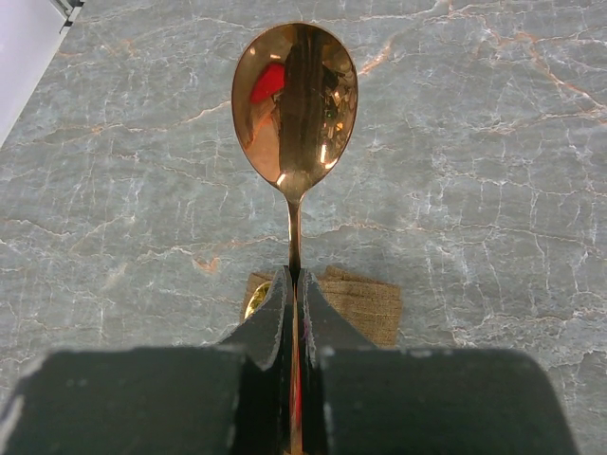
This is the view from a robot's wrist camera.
the point at [317, 78] vs the point at [349, 13] nearer	point at [317, 78]
camera-to-point at [88, 255] distance (inches)	11.5
the point at [153, 40] vs the point at [68, 216] farther	point at [153, 40]
the point at [579, 36] depth from viewpoint (inches)	10.3
the point at [194, 145] z-depth (inches)	12.0
